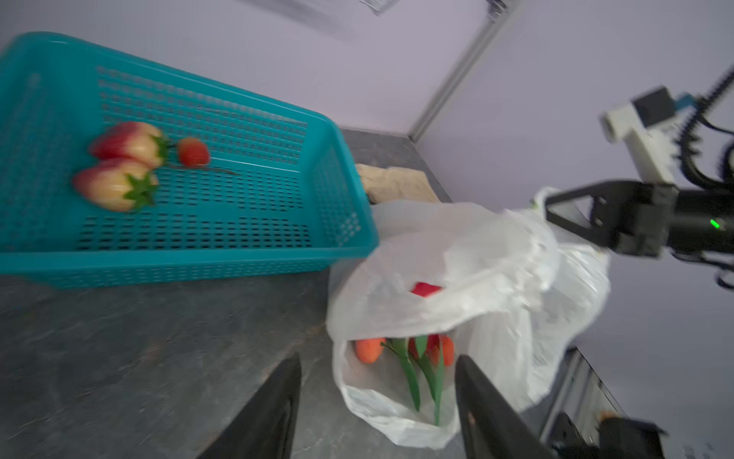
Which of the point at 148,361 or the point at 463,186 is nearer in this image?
the point at 148,361

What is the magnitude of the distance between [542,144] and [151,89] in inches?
30.25

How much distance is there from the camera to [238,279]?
32.8cm

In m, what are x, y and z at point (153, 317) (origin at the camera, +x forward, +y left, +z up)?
(0.266, 0.225, -0.088)

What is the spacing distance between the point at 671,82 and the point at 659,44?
0.07m

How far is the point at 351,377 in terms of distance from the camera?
0.33 metres

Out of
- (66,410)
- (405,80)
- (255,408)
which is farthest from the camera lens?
(405,80)

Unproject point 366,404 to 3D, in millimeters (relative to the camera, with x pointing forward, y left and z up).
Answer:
(272, 6, -176)

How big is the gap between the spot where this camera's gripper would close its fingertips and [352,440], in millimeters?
268

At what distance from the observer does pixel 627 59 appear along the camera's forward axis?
1.707 ft

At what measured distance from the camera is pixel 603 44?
541 mm

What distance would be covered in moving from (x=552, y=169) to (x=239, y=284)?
0.71 m

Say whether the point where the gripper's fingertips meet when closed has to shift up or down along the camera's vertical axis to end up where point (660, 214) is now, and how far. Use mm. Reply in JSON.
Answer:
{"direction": "up", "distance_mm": 61}

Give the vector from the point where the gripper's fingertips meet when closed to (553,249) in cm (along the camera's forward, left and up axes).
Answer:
(11.7, -14.9, 3.3)

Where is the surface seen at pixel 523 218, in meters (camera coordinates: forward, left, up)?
(0.222, -0.131, 0.006)

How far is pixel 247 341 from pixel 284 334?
0.04 m

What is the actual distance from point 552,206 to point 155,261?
386 millimetres

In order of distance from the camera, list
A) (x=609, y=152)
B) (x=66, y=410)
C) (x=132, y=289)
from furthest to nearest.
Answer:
1. (x=609, y=152)
2. (x=132, y=289)
3. (x=66, y=410)

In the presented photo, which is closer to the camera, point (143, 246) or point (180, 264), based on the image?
point (180, 264)

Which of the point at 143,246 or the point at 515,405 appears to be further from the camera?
the point at 143,246

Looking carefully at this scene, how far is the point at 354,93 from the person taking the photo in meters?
0.64

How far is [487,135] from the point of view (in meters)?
0.73

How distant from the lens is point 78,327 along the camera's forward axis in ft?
0.77

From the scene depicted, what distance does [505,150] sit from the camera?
2.294ft

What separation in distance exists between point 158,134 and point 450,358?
462 mm

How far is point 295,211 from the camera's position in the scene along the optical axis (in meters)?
0.43

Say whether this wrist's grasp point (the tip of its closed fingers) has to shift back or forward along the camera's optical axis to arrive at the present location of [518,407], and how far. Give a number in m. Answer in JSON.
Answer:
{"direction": "forward", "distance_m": 0.138}
